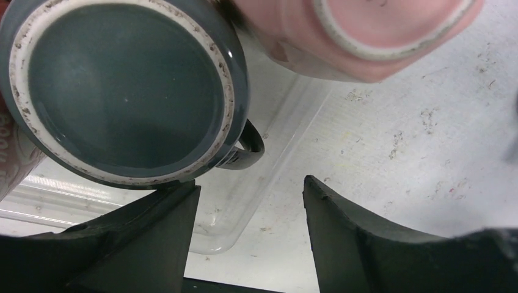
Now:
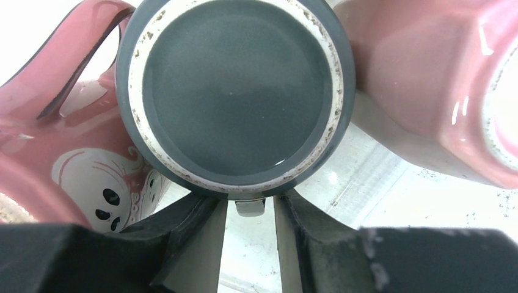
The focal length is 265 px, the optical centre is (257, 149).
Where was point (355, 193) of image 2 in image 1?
[284, 124]
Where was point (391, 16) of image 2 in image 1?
out of view
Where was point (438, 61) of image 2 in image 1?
out of view
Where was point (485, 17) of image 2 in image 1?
out of view
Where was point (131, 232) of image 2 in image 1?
on the gripper
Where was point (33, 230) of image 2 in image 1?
on the gripper
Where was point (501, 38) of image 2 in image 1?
out of view
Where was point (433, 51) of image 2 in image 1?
out of view
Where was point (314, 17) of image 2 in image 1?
out of view
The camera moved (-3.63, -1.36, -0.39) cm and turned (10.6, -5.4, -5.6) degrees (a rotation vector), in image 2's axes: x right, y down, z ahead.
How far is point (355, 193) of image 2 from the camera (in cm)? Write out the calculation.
In image 1: (284, 124)
Lens distortion: small
Corrected for the turn = (284, 124) rotated by (-10.6, 5.4, 5.6) degrees = (310, 177)
Disparity in x = 310 - 355 = -45 px
Pixels from centre = 310 - 257 = 53 px
Depth = (focal length × move right - pixels from centre × move ahead) / disparity = (265 × (-3.63) - 53 × (-0.39)) / (-45) = (-961.95 - (-20.67)) / (-45) = -941.28 / (-45) = 20.9 cm
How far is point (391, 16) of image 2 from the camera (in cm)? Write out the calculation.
In image 1: out of view, so can't triangulate
Estimated depth ≈ 8.8 cm
